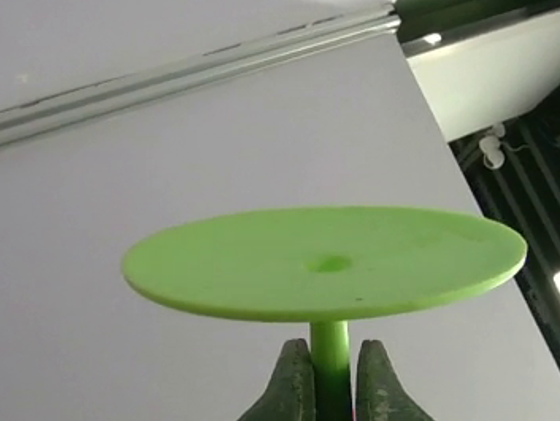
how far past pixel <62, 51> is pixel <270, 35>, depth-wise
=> 15.2 cm.
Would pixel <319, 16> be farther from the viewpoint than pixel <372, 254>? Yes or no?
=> Yes.
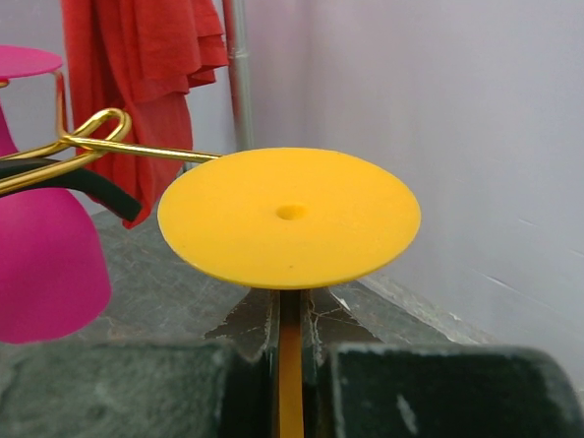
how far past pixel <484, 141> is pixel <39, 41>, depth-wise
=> 20.3 cm.
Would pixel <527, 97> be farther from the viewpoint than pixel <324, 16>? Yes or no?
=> No.
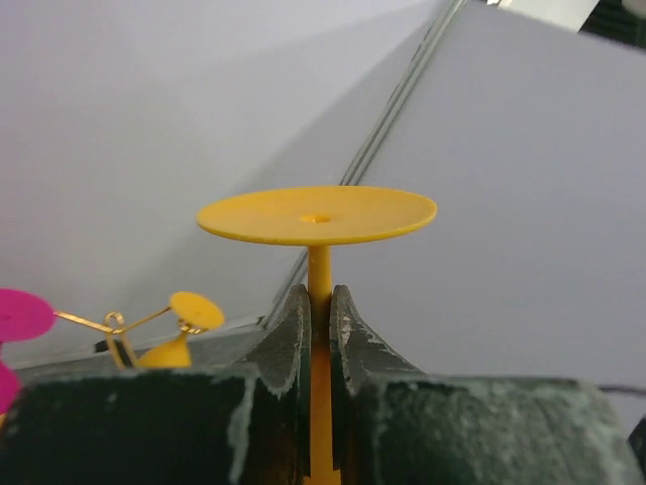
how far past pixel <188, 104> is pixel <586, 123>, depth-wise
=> 14.8 cm.
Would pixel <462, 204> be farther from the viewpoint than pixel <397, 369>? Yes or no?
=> Yes.
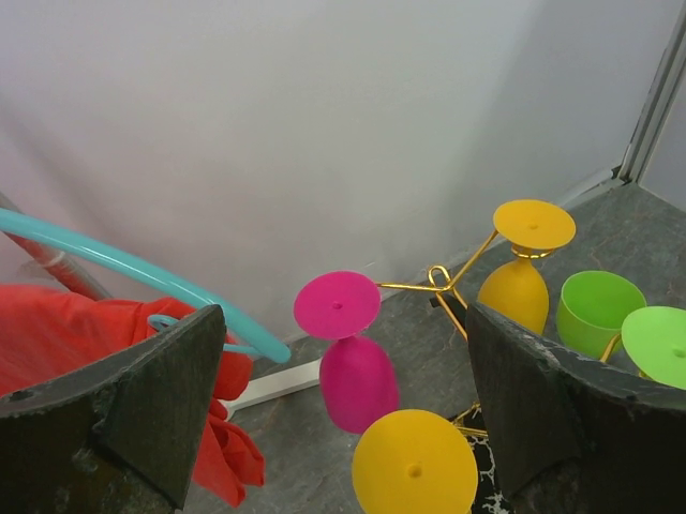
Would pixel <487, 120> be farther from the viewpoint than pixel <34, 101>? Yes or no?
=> Yes.
